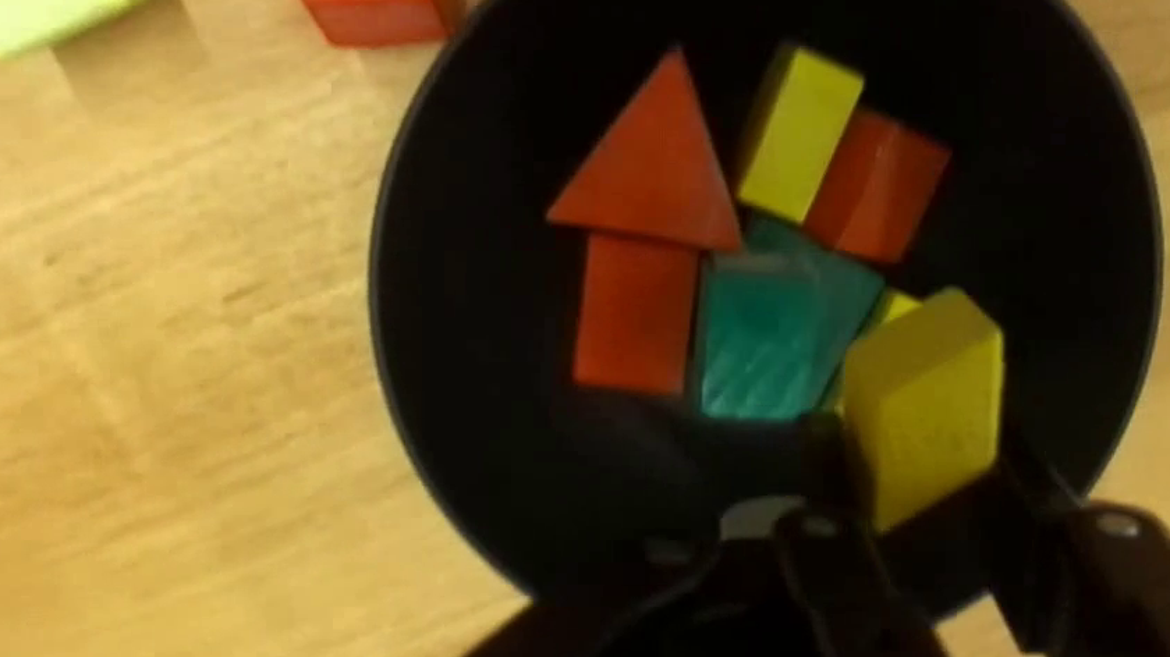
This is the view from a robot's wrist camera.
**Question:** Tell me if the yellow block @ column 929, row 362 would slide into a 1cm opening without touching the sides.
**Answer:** no

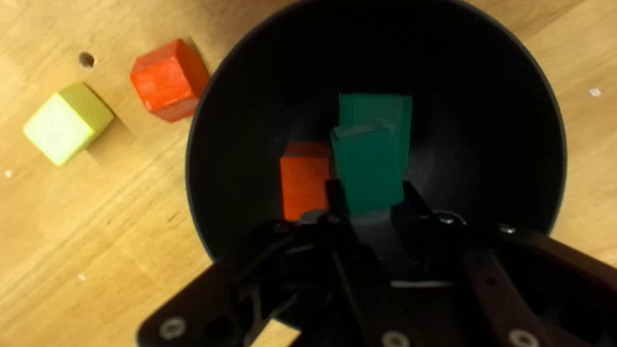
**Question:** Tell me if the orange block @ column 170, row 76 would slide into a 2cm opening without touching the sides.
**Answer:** no

